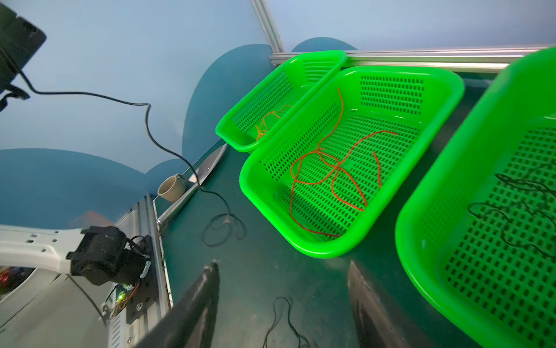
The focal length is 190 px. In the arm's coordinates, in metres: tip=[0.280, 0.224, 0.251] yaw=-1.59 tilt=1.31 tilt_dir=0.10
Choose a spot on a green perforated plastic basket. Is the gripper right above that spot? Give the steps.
Green perforated plastic basket: pixel (404, 100)
Spot straight below the gripper: (354, 344)
Gap right in the image: about 0.203 m
Gap up in the image: about 0.348 m
Image right, in the arm's axes = (cos(yaw), sin(yaw)) = (cos(-1.59), sin(-1.59)) = (-0.019, -1.000)
Image up, in the arm's axes = (-sin(yaw), cos(yaw)) = (1.000, -0.019)
Move = gap right * image right + gap up * image up = 0.203 * (-0.019, -1.000) + 0.348 * (1.000, -0.019) = (0.344, -0.210) m
New position = tip + move = (0.280, 0.224) + (0.344, -0.210) = (0.624, 0.014) m
Length of the move = sqrt(0.344^2 + (-0.210)^2) = 0.403 m
Lined up (within 0.02 m)? 0.403 >= 0.02, so no
